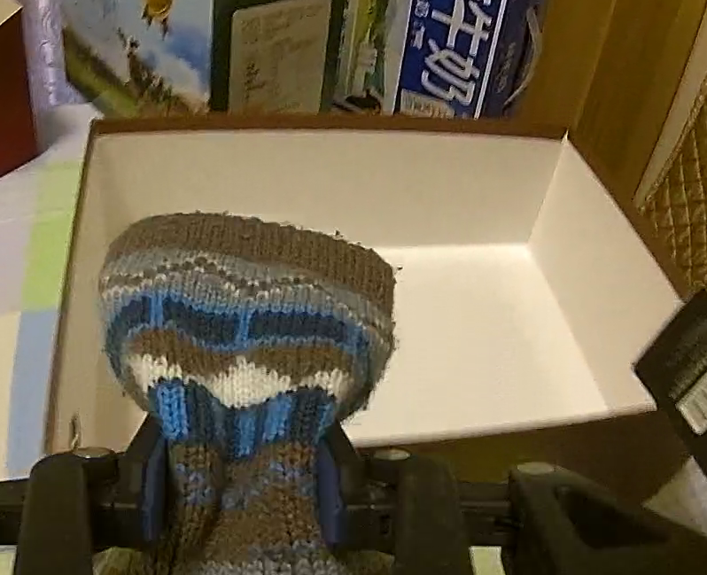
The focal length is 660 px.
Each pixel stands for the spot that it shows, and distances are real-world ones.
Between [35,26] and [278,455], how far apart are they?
1.411 m

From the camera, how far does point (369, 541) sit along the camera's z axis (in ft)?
0.321

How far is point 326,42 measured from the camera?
0.492 meters

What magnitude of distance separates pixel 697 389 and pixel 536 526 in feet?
0.449

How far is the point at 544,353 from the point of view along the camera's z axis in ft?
1.512

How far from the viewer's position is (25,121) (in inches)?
19.62

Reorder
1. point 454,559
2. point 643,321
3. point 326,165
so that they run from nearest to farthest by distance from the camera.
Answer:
point 454,559
point 643,321
point 326,165

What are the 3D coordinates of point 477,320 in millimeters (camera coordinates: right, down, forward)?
(90, 24, 472)

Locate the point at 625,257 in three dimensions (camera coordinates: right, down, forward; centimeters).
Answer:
(18.1, -1.8, 41.3)

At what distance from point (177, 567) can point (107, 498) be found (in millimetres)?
18

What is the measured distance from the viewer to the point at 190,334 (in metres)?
0.118

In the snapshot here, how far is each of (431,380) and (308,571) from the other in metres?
0.331

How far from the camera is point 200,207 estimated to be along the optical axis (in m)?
0.444

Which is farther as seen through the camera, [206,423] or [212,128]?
[212,128]

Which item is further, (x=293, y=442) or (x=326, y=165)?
(x=326, y=165)

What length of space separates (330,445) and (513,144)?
0.393 meters

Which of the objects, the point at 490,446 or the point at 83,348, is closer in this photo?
the point at 490,446

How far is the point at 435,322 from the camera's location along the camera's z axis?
463 mm

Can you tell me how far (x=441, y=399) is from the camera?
41.7cm

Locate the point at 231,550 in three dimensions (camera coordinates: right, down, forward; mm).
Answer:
(-19, 44, 102)

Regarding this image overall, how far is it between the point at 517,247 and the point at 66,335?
0.379 meters

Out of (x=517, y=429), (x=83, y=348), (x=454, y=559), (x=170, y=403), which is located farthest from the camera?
(x=83, y=348)

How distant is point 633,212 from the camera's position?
1.347 feet
